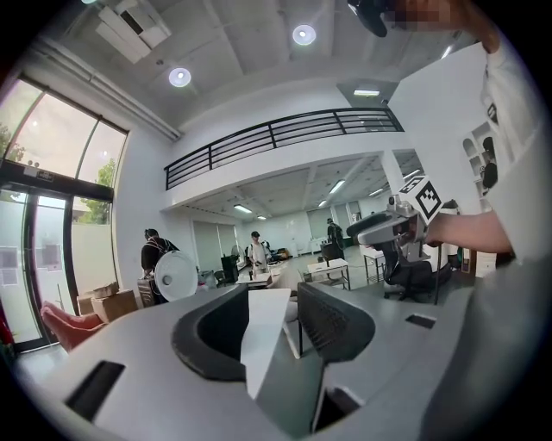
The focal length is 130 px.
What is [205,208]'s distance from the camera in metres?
4.261

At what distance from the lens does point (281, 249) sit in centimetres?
530.5

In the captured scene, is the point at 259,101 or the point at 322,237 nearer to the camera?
the point at 259,101

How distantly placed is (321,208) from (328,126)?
331.0 centimetres

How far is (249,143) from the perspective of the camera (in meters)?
2.554

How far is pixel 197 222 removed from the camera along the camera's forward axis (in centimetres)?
400.6

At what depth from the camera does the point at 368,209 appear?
15.633 ft

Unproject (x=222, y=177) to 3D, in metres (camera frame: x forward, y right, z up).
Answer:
(2.406, -0.965, 0.834)

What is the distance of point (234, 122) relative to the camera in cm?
271.8

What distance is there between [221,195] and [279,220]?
9.188ft

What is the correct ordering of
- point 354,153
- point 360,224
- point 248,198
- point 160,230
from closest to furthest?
point 360,224 → point 354,153 → point 160,230 → point 248,198

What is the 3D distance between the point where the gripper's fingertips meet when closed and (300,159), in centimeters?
239.1

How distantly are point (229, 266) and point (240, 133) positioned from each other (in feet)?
13.688

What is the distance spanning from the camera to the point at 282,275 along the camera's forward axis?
149.9cm

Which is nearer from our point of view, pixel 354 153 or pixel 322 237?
pixel 354 153

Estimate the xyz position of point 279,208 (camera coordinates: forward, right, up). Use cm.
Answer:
(501.2, 30.2, 47.0)

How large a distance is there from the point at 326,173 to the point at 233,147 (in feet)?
7.932

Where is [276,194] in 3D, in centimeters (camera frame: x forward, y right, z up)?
(413.9, 14.0, 83.7)

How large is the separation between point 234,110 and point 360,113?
311.2cm

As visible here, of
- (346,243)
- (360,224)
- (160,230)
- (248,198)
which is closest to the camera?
(360,224)

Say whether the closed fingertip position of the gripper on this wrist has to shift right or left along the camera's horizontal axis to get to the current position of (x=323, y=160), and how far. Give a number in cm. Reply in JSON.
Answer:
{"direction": "right", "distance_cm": 92.8}

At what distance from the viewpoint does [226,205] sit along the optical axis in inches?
168.50

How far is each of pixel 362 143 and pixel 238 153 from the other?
251.7 cm

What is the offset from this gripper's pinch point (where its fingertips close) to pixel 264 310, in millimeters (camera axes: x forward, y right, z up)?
(622, -57, -526)

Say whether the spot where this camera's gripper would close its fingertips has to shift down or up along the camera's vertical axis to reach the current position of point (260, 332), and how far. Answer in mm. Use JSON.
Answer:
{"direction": "down", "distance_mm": 503}

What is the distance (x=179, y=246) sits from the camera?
10.122 feet

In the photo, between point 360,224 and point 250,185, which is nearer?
point 360,224
